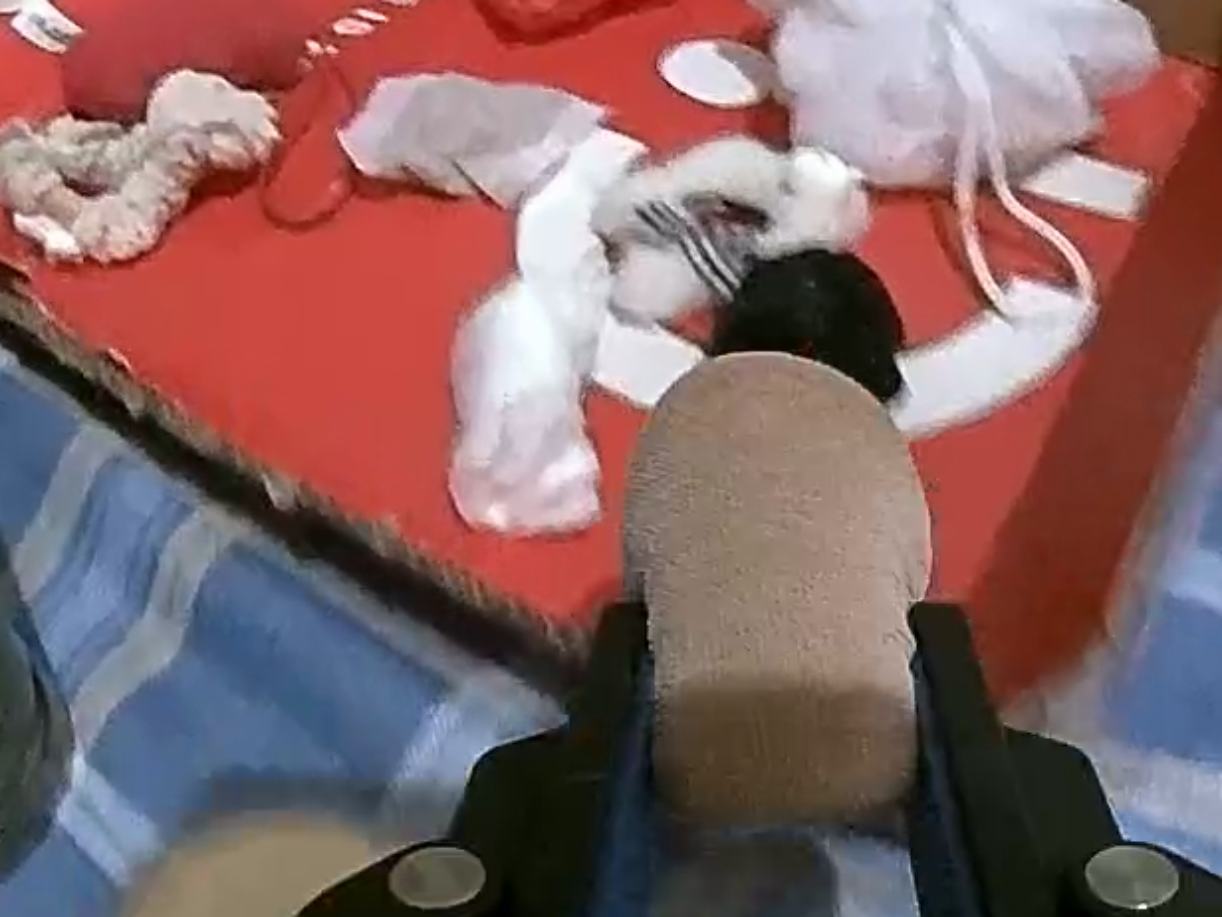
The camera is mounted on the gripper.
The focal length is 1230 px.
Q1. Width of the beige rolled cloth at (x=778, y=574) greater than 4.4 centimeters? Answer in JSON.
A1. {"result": false}

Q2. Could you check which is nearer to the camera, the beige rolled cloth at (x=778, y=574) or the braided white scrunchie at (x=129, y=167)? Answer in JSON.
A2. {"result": "beige rolled cloth"}

